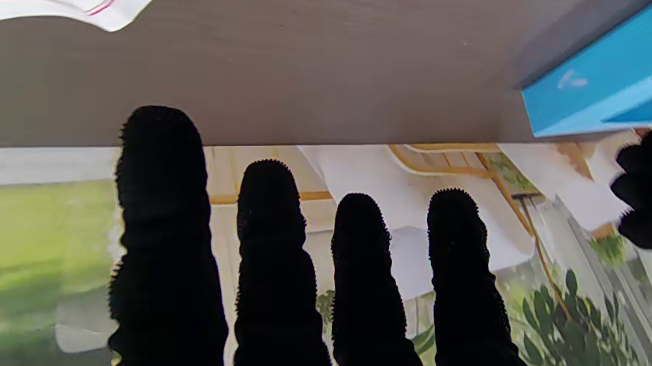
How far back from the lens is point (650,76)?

Around 32.8 centimetres.

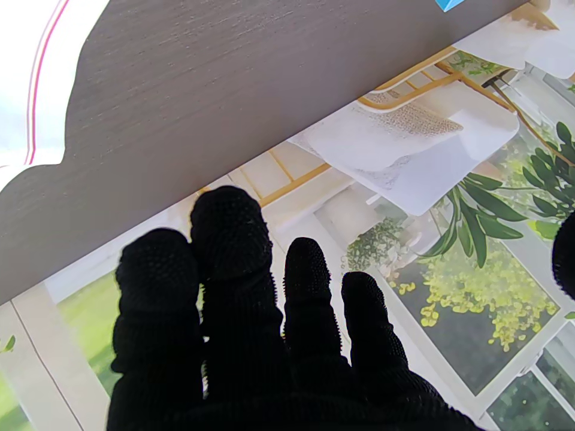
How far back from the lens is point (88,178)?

Around 27.9 centimetres.

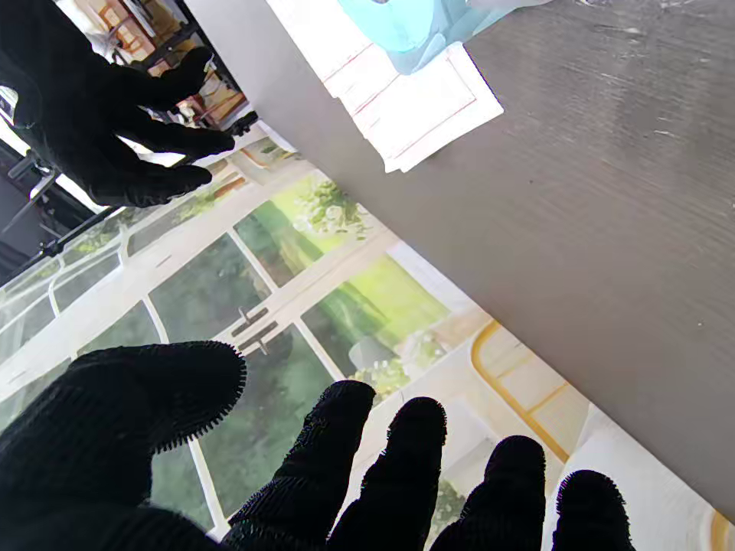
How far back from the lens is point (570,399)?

Around 48.1 centimetres.

